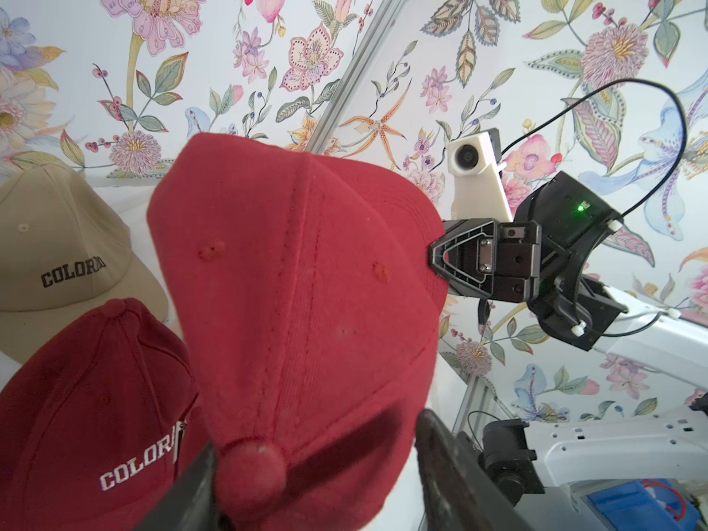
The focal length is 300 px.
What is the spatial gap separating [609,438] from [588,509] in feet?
1.557

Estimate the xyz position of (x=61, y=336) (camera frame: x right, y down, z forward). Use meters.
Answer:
(-0.233, 0.053, 0.222)

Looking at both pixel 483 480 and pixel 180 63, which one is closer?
pixel 483 480

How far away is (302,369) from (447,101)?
2.566ft

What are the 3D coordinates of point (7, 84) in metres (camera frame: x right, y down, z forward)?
(-0.455, -0.222, 0.354)

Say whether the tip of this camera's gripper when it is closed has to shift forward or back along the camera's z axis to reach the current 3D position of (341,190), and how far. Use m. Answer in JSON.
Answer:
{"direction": "forward", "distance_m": 0.020}

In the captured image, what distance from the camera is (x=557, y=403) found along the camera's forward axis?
0.736m

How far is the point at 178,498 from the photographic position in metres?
0.061

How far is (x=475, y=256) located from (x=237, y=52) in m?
0.582

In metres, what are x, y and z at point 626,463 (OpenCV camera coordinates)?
(0.335, 0.229, 0.397)

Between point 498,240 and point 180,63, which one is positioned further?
point 180,63

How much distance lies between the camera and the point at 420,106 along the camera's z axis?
2.450ft

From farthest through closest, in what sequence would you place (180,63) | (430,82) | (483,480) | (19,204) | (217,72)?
(430,82), (217,72), (180,63), (19,204), (483,480)

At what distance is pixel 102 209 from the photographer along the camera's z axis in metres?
0.384

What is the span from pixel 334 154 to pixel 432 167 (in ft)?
0.981

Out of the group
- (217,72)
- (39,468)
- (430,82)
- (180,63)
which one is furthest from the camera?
(430,82)

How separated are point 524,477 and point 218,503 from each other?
0.510m

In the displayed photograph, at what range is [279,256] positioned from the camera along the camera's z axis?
89 millimetres

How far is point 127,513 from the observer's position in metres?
0.230

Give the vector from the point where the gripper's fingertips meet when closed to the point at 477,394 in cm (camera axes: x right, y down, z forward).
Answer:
(30.2, 24.3, 65.4)

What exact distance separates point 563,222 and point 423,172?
0.508 m

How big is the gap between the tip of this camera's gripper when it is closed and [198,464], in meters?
0.041

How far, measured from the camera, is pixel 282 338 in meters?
0.078

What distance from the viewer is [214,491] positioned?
6.8 cm

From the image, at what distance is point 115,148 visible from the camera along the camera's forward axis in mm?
507

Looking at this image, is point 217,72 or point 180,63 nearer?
point 180,63

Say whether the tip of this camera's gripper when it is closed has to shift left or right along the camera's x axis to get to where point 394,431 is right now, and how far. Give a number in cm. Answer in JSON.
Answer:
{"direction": "right", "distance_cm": 1.8}
